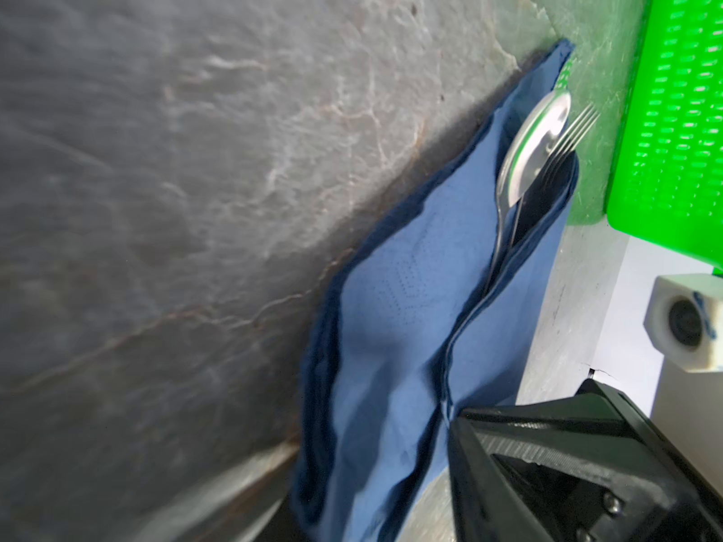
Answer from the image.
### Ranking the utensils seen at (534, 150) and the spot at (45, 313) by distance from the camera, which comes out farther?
The utensils seen at (534, 150).

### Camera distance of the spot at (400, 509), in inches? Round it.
5 inches.

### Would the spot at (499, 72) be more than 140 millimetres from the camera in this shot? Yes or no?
No.

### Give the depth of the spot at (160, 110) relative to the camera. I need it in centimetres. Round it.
5 centimetres.

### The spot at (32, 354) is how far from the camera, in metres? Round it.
0.05 metres.

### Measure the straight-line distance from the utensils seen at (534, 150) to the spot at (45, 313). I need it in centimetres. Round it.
14 centimetres.

